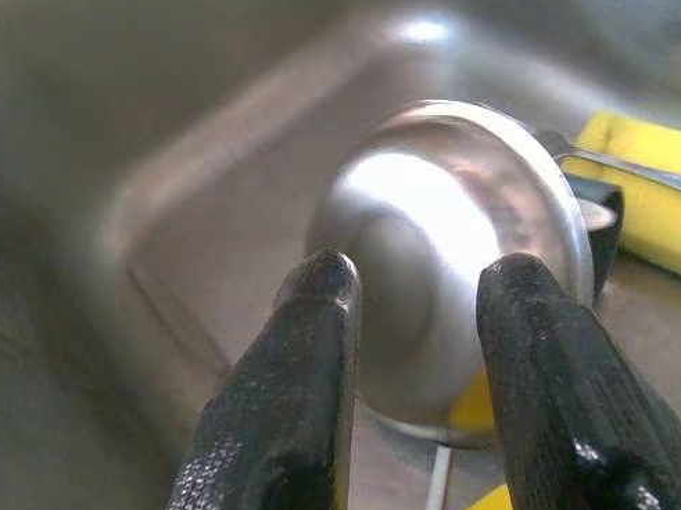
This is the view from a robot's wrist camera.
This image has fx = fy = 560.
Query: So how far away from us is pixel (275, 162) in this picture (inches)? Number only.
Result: 13.8
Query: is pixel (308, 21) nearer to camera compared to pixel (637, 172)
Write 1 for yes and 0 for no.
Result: 0
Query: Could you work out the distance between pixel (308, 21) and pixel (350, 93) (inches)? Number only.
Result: 2.0
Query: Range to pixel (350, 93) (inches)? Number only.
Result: 14.4
